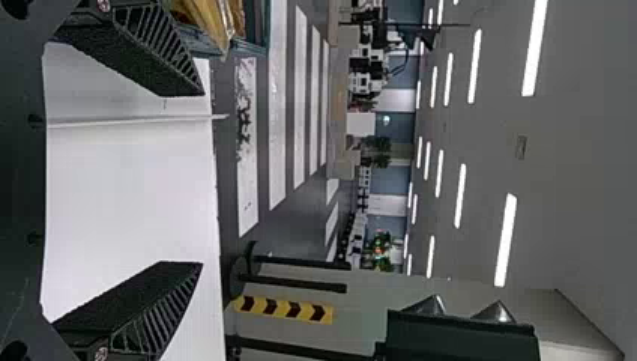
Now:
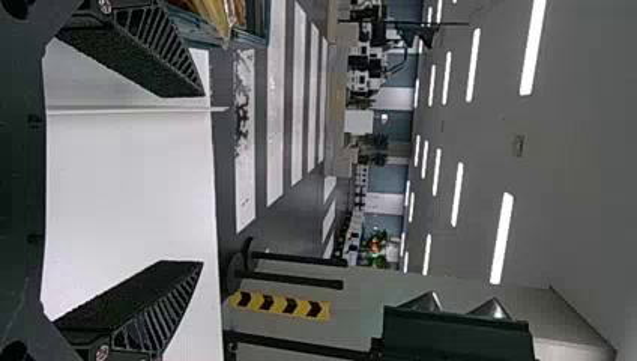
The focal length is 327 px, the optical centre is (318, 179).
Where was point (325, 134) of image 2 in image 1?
[327, 137]
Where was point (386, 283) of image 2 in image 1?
[389, 286]
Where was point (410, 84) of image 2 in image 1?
[412, 86]
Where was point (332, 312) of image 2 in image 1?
[336, 315]
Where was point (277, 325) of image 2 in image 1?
[280, 330]
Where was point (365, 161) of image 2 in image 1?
[368, 163]
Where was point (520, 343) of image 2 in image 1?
[525, 347]
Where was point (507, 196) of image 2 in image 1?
[510, 197]
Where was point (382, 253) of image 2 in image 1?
[385, 255]
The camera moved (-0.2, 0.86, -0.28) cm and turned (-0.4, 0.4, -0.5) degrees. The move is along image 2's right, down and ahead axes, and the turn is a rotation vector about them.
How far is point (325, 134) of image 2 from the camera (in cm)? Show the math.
Match in image 1: (327, 137)
Lens distortion: small
Without the rotation = (327, 137) rotated by (0.4, -0.4, 0.5) degrees = (325, 135)
Shift in y = 135 − 134 = 1 px, too small to triangulate
Estimated depth ≈ 652.4 cm
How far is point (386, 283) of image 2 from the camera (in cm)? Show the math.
Match in image 1: (389, 286)
Lens distortion: small
Without the rotation = (389, 286) rotated by (0.4, -0.4, 0.5) degrees = (386, 284)
Shift in y = 284 − 283 = 1 px, too small to triangulate
Estimated depth ≈ 288.7 cm
